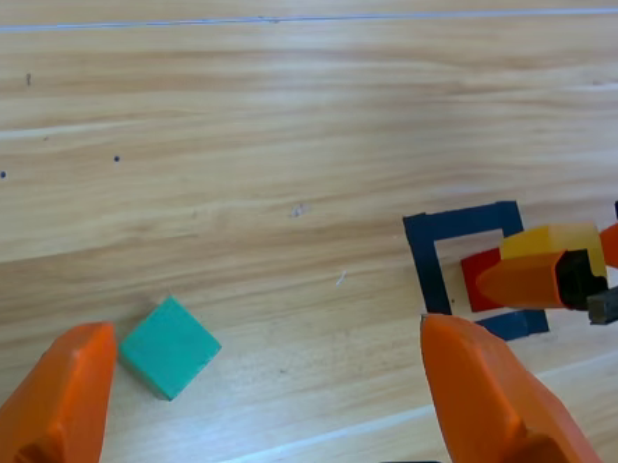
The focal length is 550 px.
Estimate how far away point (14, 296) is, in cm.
31.0
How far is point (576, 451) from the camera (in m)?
0.090
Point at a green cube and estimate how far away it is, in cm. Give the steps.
Location: (168, 346)
Endpoints: (140, 377), (197, 320)
Size in the image = √((197 − 140)² + (377 − 320)²) = 81 px
Real size ≈ 4.2 cm
Distance from the camera = focal length × real size / size in the image = 550 × 4.2 / 81 = 28.5 cm
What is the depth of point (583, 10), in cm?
46.5
